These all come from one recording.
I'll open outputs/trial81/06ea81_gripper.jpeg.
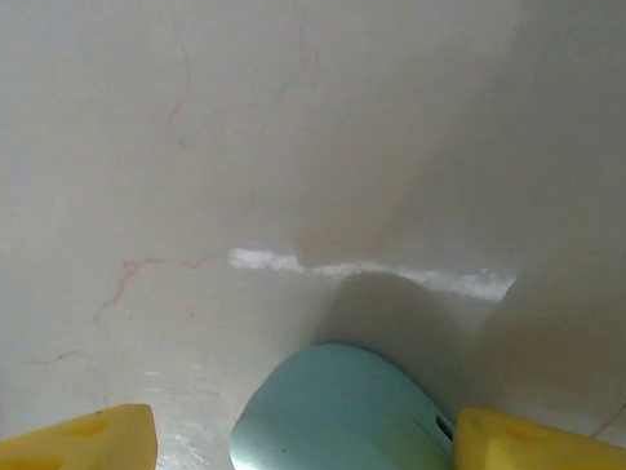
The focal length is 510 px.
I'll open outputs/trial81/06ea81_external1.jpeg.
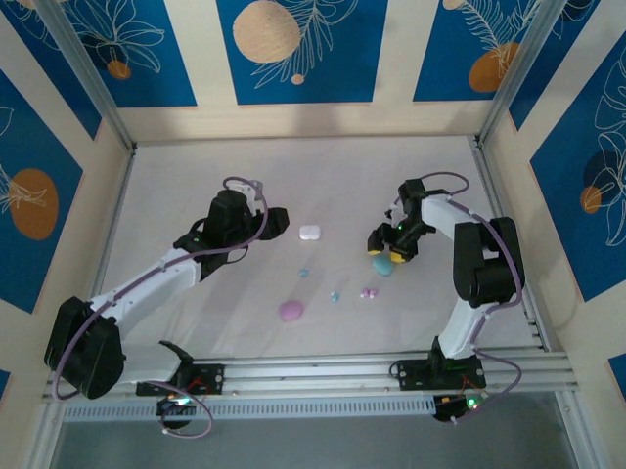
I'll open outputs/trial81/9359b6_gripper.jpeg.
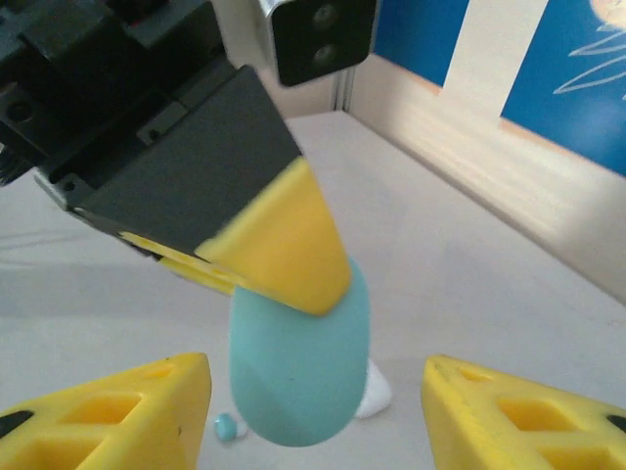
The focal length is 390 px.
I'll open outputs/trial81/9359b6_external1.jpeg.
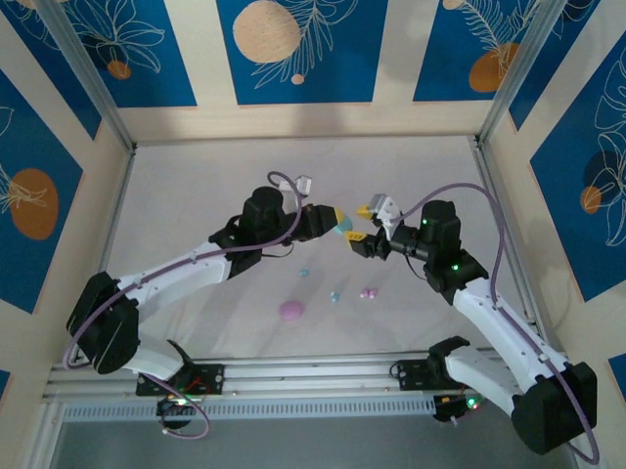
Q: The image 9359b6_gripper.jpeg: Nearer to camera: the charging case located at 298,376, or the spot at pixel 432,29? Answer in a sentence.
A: Looking at the charging case located at 298,376 and the spot at pixel 432,29, the camera sits closer to the charging case located at 298,376.
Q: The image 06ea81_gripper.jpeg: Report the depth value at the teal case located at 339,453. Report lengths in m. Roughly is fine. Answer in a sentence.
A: Measured from the camera, the teal case located at 339,453 is 0.08 m away.
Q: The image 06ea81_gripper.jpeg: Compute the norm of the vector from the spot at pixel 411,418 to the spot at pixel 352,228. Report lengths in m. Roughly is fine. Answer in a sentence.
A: A string stretched from the spot at pixel 411,418 to the spot at pixel 352,228 would measure 0.04 m.
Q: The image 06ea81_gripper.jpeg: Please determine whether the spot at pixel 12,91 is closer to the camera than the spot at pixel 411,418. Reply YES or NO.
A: NO.
